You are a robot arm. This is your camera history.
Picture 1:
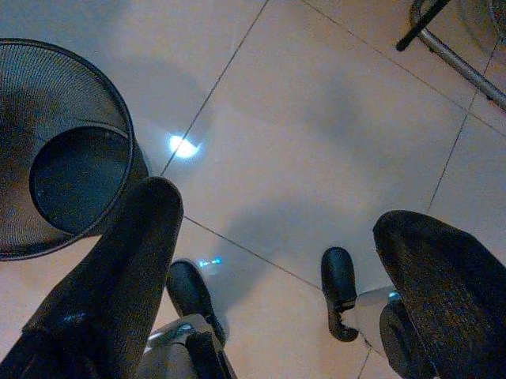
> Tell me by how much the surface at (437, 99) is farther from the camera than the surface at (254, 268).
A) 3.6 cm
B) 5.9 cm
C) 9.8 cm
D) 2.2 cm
C
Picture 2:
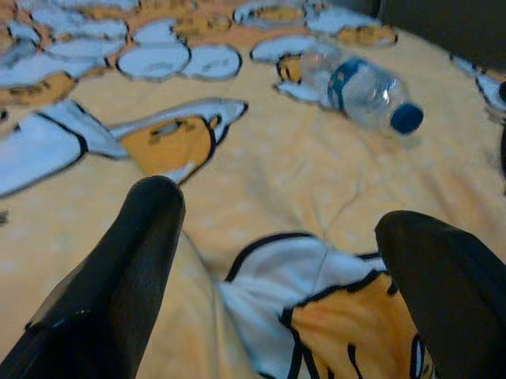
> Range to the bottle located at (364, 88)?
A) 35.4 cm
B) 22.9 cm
A
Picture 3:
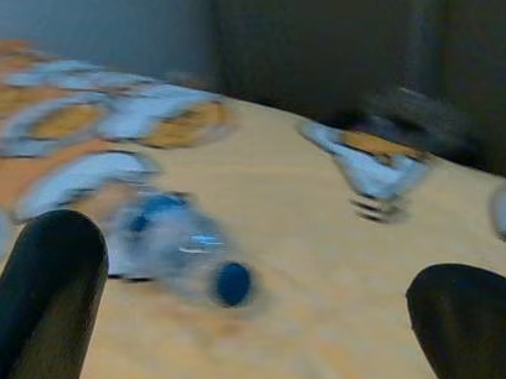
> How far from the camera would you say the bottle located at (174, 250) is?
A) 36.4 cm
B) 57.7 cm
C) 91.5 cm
A
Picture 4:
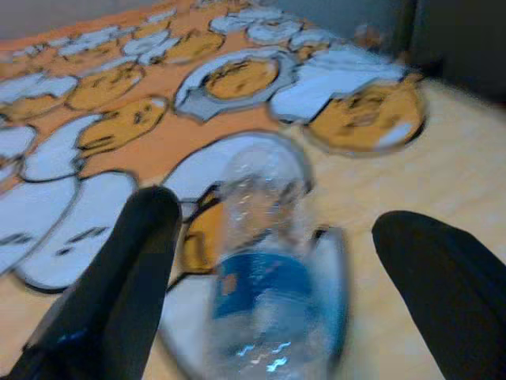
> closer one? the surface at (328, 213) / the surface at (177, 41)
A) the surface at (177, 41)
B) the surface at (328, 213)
B
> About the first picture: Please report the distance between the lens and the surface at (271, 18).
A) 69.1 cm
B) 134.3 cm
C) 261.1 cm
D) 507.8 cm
A
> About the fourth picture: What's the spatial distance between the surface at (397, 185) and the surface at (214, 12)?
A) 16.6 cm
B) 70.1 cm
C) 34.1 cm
B
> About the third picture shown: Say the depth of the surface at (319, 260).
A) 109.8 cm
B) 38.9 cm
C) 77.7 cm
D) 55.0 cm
B
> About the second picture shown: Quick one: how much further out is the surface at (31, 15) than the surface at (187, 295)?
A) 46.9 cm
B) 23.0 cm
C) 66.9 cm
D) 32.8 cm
A
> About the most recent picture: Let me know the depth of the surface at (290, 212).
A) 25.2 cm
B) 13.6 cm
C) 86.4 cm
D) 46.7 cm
A
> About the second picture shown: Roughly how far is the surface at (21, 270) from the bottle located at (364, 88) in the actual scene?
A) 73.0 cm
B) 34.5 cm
B
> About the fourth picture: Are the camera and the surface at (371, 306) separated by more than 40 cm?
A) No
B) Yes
A
